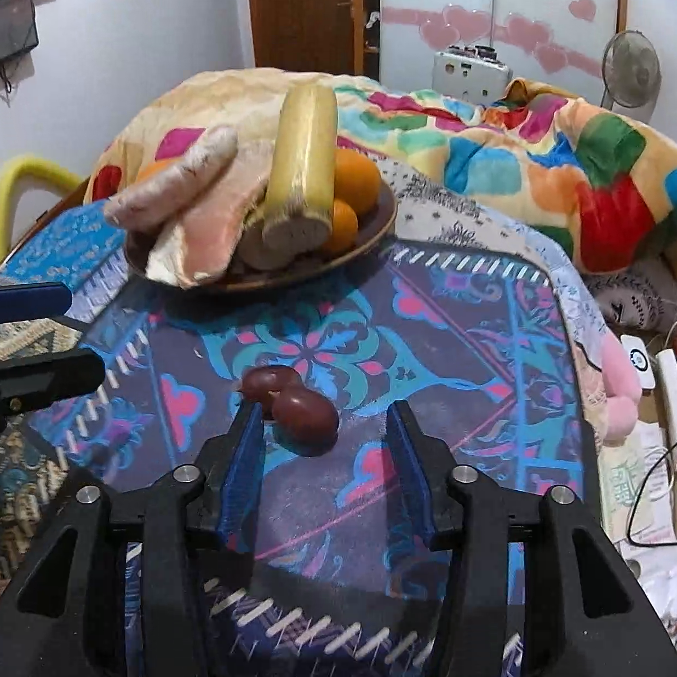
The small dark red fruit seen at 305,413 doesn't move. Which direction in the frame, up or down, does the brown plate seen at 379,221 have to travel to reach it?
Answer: down
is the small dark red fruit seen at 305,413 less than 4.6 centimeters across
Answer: Yes
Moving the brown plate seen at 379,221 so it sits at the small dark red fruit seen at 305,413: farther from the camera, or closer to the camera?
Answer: closer
